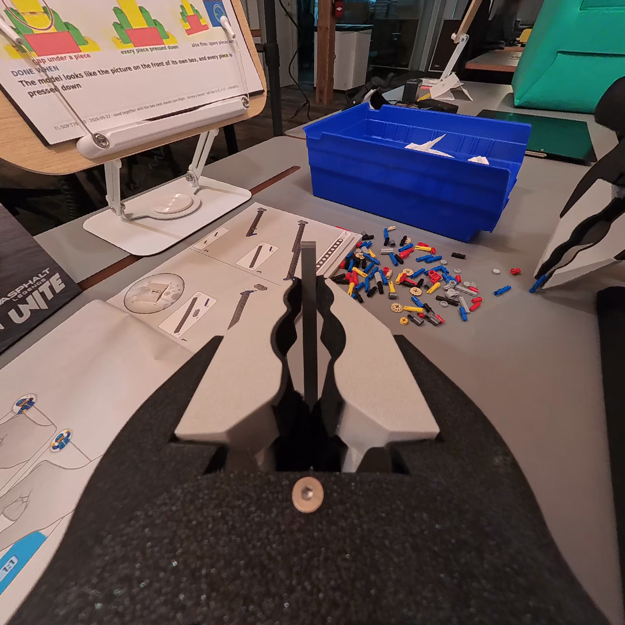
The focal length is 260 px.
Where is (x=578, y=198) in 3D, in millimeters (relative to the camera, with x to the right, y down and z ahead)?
(258, -111, 254)

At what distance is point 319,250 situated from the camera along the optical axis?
0.352 m

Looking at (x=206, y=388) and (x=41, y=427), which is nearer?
(x=206, y=388)

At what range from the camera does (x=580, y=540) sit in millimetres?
160

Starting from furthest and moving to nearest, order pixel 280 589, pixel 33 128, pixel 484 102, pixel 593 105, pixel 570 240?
1. pixel 484 102
2. pixel 593 105
3. pixel 570 240
4. pixel 33 128
5. pixel 280 589

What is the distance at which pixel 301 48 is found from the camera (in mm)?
4669

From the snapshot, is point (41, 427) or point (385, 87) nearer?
point (41, 427)

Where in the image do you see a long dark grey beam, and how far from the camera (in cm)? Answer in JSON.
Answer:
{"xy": [309, 314], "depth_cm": 14.1}

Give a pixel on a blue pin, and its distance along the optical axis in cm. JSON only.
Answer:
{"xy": [537, 283], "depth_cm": 29.3}

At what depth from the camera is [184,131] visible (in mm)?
307

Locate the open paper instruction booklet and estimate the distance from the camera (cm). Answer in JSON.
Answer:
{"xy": [101, 341], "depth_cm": 24.6}

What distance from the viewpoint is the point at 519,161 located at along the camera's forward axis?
1.403ft

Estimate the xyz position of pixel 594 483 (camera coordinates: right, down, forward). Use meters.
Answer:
(0.194, 0.117, 0.180)

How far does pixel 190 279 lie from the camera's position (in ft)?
1.019

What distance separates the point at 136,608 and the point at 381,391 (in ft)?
0.203

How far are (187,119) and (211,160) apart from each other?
8.363 ft

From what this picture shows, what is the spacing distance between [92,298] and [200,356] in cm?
30.1

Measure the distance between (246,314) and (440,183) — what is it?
0.291m

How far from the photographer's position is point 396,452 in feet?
0.200

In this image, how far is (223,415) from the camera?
0.068 m
